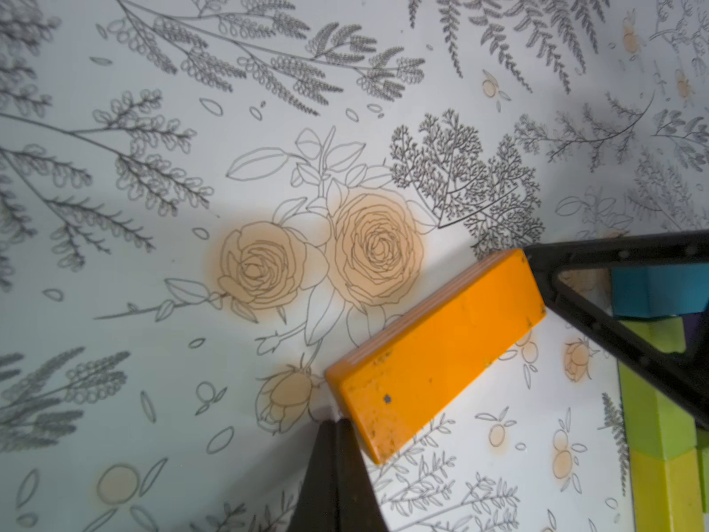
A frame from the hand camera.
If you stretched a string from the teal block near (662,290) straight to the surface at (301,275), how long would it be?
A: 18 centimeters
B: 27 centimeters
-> A
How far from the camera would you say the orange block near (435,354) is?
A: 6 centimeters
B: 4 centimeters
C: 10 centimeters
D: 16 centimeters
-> C
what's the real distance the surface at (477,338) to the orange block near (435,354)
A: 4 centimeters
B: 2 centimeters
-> B
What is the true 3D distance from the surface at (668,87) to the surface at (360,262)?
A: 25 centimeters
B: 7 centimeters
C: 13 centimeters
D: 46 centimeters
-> A
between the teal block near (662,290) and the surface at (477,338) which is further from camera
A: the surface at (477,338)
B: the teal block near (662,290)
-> B
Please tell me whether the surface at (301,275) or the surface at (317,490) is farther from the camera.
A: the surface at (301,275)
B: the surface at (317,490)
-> A
